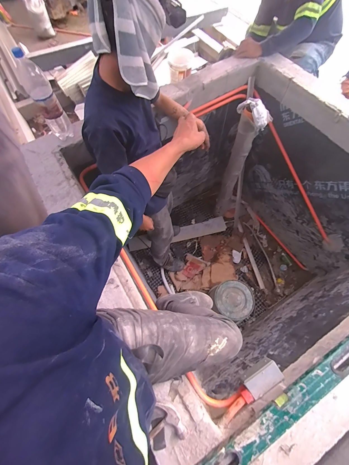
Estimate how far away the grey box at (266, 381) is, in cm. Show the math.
Edges: (247, 389), (277, 365)
Physical span ≈ 11.9 cm
Span in the image = √((277 − 247)² + (389 − 365)²) = 38 px
Focal length ≈ 210 px
Distance from the camera = focal length × physical span / span in the image = 210 × 11.9 / 38 = 65.8 cm
